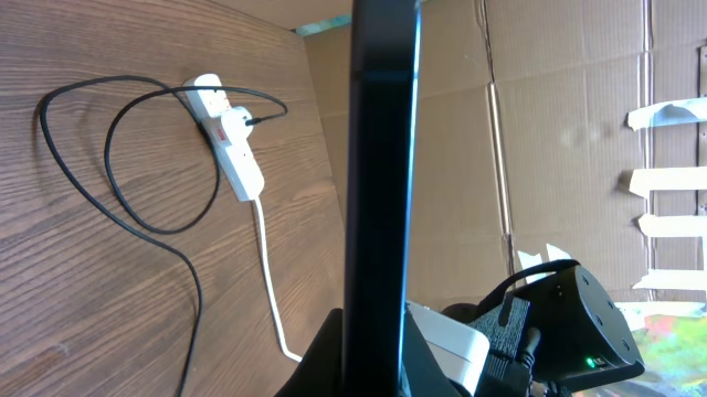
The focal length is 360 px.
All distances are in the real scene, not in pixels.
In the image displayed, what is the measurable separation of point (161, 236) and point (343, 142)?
0.61 meters

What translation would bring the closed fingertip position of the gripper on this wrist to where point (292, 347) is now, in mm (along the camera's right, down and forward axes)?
(-122, 259, 607)

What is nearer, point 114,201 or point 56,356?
point 56,356

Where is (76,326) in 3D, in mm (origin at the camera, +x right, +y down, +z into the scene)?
(-270, 124, 345)

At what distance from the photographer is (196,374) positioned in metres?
0.47

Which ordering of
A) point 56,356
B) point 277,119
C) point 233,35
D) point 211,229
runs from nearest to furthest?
point 56,356 → point 211,229 → point 233,35 → point 277,119

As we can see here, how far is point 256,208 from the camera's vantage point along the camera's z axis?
0.65 meters

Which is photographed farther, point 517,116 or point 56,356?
point 517,116

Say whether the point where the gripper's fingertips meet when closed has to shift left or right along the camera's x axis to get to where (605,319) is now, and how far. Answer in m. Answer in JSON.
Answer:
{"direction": "right", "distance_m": 0.143}

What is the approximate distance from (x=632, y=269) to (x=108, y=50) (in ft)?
3.69

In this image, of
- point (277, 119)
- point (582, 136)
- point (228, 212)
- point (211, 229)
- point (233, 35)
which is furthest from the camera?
point (582, 136)

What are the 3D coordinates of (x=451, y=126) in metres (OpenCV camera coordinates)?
(0.241, -0.183, 0.897)

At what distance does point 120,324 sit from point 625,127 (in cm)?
100.4

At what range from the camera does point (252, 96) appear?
2.235 feet

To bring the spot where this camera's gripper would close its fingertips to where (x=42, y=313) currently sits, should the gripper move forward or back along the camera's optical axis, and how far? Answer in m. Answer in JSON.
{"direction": "forward", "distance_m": 0.225}

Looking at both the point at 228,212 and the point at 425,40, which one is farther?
the point at 425,40

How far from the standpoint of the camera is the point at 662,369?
911 mm

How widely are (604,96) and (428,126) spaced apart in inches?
15.51

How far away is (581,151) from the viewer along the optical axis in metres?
0.84

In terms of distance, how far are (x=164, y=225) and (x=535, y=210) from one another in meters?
0.82

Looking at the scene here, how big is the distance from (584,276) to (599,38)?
78.8 centimetres

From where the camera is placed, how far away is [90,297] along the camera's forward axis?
0.36 m

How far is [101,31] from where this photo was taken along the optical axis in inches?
16.00

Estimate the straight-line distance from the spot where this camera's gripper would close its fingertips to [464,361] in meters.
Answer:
0.06

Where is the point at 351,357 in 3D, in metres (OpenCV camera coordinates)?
(0.000, 0.027, 0.060)

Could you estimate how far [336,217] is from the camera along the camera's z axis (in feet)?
3.24

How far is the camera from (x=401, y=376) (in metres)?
0.06
